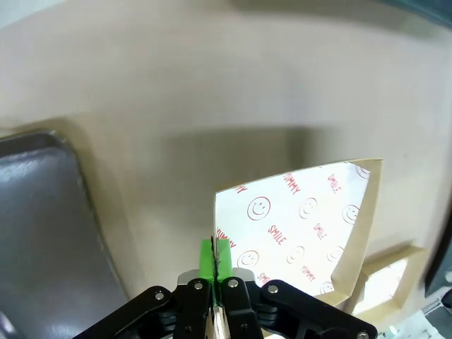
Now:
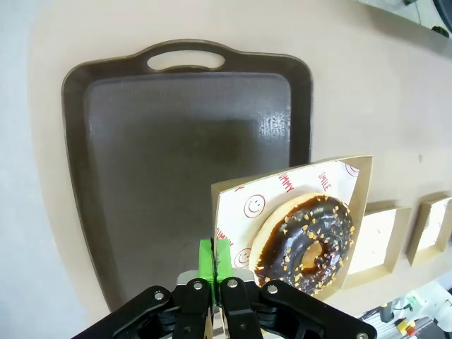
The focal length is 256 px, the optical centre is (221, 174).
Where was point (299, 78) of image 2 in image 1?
[70, 153]
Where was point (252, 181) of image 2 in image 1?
moved
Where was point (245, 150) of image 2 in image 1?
[48, 242]
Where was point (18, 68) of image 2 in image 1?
out of view
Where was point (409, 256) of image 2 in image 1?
hidden
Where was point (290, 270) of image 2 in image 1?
out of view
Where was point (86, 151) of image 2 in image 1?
out of view
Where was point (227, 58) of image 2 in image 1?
out of view
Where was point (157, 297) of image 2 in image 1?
on the gripper
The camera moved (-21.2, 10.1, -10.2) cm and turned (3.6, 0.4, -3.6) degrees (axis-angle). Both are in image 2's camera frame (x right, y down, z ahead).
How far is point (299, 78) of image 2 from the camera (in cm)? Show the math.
Same point in image 1: (70, 153)
Lens distortion: too large to triangulate
Depth ≈ 28.1 cm
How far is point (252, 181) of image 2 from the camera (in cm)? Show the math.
Same point in image 1: it moved, so can't triangulate
Depth ≈ 14.9 cm
